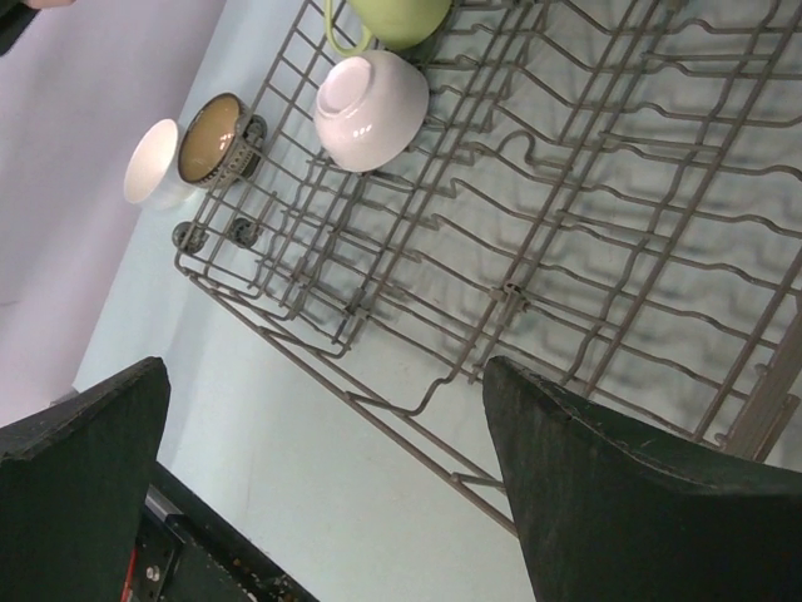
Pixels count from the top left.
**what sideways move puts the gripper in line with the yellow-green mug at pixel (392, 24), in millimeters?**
61 millimeters to the right

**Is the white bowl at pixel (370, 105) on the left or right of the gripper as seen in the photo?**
right

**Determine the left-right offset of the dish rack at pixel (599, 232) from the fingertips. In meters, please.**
0.176 meters to the right

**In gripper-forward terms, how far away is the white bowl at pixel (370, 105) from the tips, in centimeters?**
33.2 centimeters

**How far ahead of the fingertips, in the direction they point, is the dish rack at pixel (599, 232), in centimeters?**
17.1 centimeters

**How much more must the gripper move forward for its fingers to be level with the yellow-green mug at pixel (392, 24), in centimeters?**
41.4 centimeters

